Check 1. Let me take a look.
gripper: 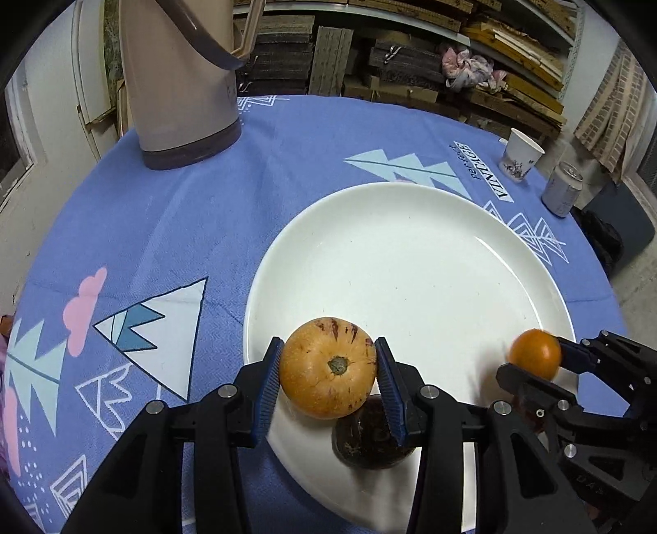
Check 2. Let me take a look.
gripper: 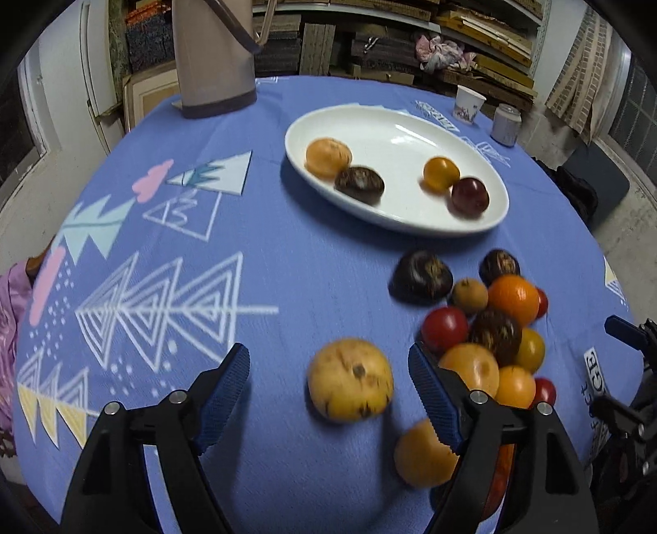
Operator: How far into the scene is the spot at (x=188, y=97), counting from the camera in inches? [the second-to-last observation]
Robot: Somewhere near 7.7 in.
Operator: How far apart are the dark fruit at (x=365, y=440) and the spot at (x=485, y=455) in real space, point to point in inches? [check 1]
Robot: roughly 2.4 in
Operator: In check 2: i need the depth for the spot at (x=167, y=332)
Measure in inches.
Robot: Its depth is about 5.8 in.
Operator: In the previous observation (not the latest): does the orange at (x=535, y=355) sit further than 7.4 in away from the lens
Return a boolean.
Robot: false
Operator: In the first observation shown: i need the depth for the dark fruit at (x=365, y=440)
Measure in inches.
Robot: Maybe 3.9 in.
